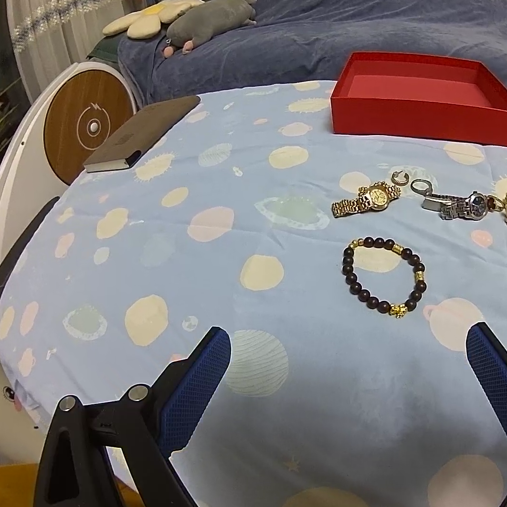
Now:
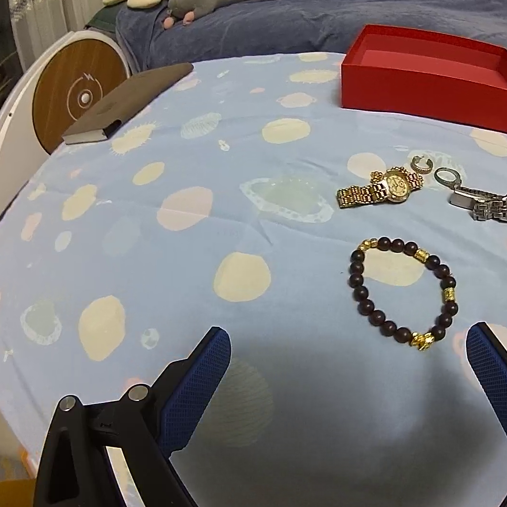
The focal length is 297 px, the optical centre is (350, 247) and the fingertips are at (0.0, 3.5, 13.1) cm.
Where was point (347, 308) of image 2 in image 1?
[341, 290]
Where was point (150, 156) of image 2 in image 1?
[173, 182]
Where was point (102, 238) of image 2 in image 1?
[139, 251]
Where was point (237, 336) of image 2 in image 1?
[259, 316]
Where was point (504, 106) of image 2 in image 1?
[474, 121]
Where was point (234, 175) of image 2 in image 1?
[248, 196]
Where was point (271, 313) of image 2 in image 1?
[285, 297]
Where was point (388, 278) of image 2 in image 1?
[372, 267]
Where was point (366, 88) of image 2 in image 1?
[353, 116]
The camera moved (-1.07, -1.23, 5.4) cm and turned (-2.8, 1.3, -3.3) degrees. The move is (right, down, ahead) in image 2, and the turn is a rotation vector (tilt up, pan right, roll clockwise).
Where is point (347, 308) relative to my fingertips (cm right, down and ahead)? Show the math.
Match in image 1: (341, 290)
Lens distortion: small
Corrected for the turn = (341, 290) rotated by (2.8, -1.3, 3.3) degrees = (332, 275)
Disparity in y = 275 - 308 = -33 px
Pixels from centre = 275 - 247 = 28 px
Depth = (focal length × move down - pixels from centre × move ahead) / disparity = (297 × (-1.23) - 28 × 5.4) / (-33) = (-365.31 - 151.2) / (-33) = -516.51 / (-33) = 15.7 cm
Right of the camera = (x - centre x) × depth / focal length = (347 - 350) × 15.7 / 297 = -0.2 cm
Down from the camera = (y - centre y) × depth / focal length = (308 - 247) × 15.7 / 297 = 3.2 cm
From the fingertips = (right, down, depth) - fingertips = (-0.2, 3.2, 15.7) - (0.0, 3.5, 13.1) = (-0.2, -0.3, 2.6) cm
Between the fingers? no
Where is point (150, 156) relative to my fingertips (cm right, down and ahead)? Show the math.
Match in image 1: (173, 182)
Lens distortion: too large to triangulate
Estimated depth ≈ 23.5 cm
Right of the camera ≈ -19.9 cm
Down from the camera ≈ -9.1 cm
From the fingertips = (right, down, depth) - fingertips = (-19.9, -9.1, 23.5) - (0.0, 3.5, 13.1) = (-19.9, -12.6, 10.4) cm
Between the fingers? no
